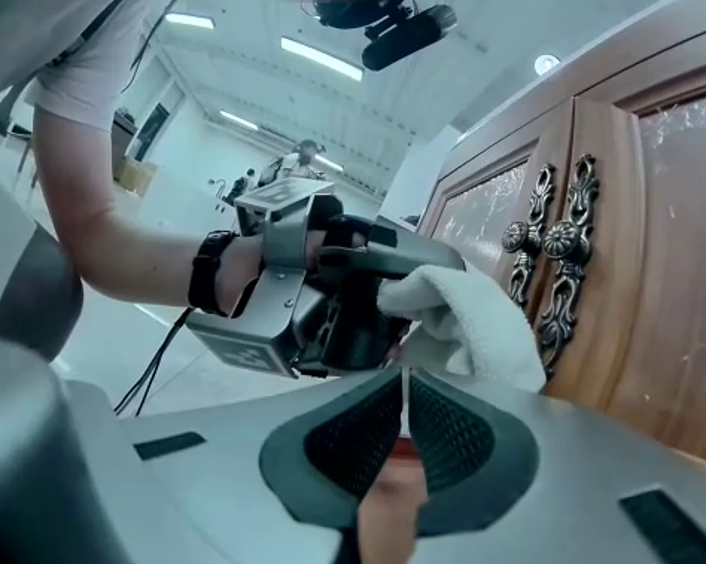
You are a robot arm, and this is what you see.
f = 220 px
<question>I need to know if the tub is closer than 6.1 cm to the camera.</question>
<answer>I'd need a view that shows the tub, and this one doesn't.</answer>
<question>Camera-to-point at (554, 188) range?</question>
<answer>Approximately 11 cm</answer>
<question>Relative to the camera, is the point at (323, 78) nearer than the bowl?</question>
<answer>I don't see a bowl.</answer>
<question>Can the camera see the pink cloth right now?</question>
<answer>No</answer>
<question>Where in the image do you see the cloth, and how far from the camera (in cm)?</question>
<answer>(475, 319), 11 cm</answer>
